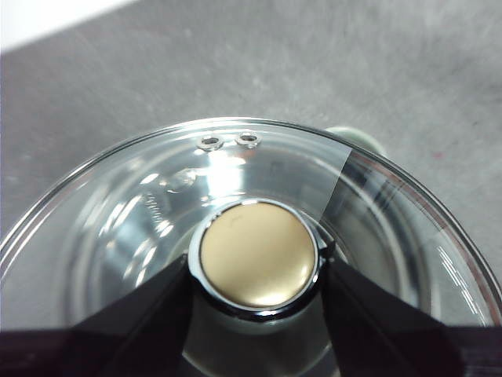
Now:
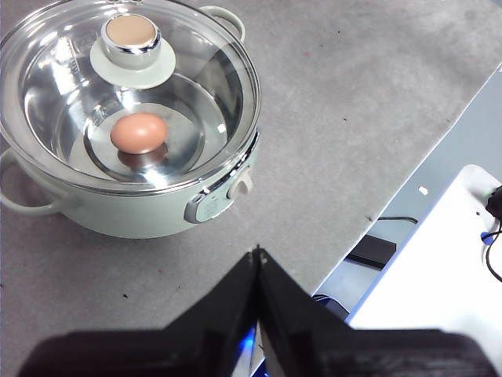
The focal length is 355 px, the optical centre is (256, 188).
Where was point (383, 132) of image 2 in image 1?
out of view
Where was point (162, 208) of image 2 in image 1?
out of view
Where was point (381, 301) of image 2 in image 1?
out of view
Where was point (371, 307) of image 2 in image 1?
out of view
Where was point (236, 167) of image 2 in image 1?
out of view
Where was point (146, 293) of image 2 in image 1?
out of view
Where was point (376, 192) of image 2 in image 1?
out of view
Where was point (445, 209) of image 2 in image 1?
out of view
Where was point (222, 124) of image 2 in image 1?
hidden
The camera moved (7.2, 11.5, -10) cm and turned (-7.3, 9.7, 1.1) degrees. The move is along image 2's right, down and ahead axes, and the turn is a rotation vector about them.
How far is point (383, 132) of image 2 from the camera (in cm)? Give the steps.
In image 1: out of view, so can't triangulate
Depth by eye ≈ 55.5 cm
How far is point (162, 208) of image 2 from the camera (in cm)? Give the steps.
In image 1: out of view, so can't triangulate
Depth by eye ≈ 32.6 cm
